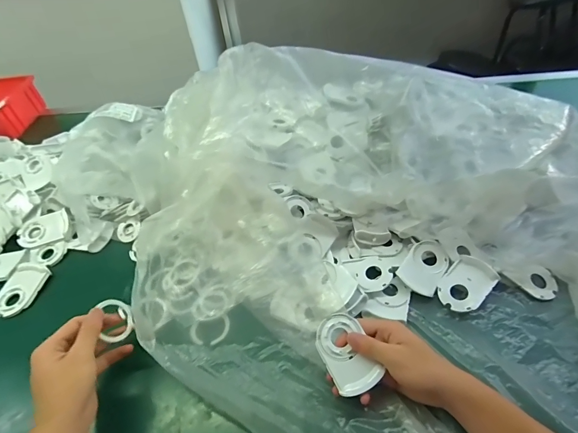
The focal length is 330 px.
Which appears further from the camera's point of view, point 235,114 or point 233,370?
point 235,114

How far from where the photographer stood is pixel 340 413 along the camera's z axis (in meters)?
0.364

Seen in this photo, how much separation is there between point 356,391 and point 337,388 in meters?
0.021

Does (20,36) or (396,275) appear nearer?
(396,275)

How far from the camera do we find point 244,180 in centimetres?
51.6

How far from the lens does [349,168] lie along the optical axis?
1.774 feet

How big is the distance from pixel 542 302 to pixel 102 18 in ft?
4.641

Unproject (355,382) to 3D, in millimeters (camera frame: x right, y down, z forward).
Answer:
(72, 179, 351)

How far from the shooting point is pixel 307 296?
462 mm

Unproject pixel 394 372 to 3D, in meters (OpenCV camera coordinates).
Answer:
(0.113, 0.166, 0.342)

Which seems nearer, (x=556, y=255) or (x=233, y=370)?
(x=233, y=370)

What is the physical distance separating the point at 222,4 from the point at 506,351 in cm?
91.9

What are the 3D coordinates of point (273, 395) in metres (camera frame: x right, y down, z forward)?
(-0.017, 0.202, 0.375)

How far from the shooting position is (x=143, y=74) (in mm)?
1268

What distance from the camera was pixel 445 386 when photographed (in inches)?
12.61

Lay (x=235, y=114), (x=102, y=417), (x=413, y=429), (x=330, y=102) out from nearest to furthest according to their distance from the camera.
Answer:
1. (x=413, y=429)
2. (x=102, y=417)
3. (x=235, y=114)
4. (x=330, y=102)

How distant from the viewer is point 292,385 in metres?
0.385

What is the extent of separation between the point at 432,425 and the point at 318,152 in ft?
1.365

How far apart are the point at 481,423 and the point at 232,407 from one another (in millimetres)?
255

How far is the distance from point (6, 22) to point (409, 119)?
1.349 meters

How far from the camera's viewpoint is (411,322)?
42.7cm

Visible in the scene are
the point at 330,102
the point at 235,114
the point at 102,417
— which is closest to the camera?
the point at 102,417

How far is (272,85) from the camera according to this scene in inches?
23.67
